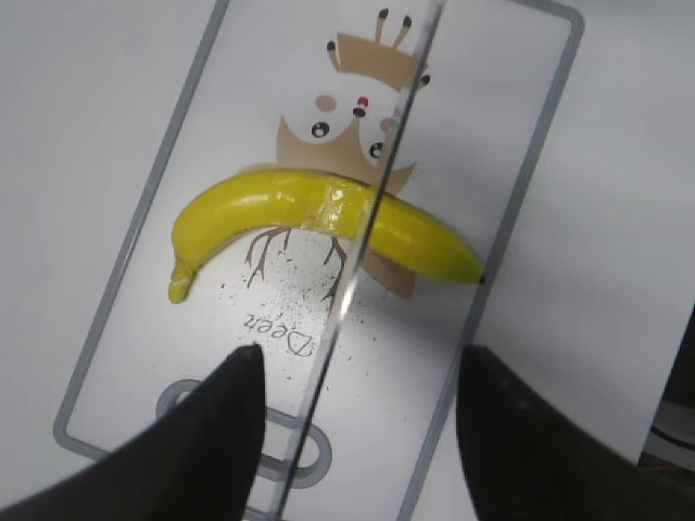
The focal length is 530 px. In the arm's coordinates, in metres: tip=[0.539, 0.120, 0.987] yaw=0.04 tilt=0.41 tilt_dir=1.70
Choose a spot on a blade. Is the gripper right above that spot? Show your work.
Blade: pixel (349, 279)
Where the gripper would land: (368, 315)
Gap right in the image ≈ -0.012 m
Gap up in the image ≈ 0.023 m
Image right, in the arm's axes = (cos(yaw), sin(yaw)) = (cos(0.04), sin(0.04)) = (0.999, 0.040)
Image up, in the arm's axes = (-sin(yaw), cos(yaw)) = (-0.040, 0.999)
Move = gap right × image right + gap up × image up = -0.012 × (0.999, 0.040) + 0.023 × (-0.040, 0.999) = (-0.013, 0.022) m
Goal = tip + move = (0.539, 0.120) + (-0.013, 0.022) = (0.526, 0.142) m
Length of the move = √((-0.013)² + 0.022²) = 0.026 m
Lined up (within 0.02 m)? 0.026 ≥ 0.02, so no
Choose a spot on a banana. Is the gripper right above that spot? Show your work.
Banana: pixel (317, 201)
Where the gripper would land: (368, 315)
Gap right in the image ≈ -0.028 m
Gap up in the image ≈ 0.066 m
Image right, in the arm's axes = (cos(yaw), sin(yaw)) = (cos(0.04), sin(0.04)) = (0.999, 0.040)
Image up, in the arm's axes = (-sin(yaw), cos(yaw)) = (-0.040, 0.999)
Move = gap right × image right + gap up × image up = -0.028 × (0.999, 0.040) + 0.066 × (-0.040, 0.999) = (-0.031, 0.065) m
Goal = tip + move = (0.539, 0.120) + (-0.031, 0.065) = (0.508, 0.185) m
Length of the move = √((-0.031)² + 0.065²) = 0.072 m
Lined up (within 0.02 m)? 0.072 ≥ 0.02, so no
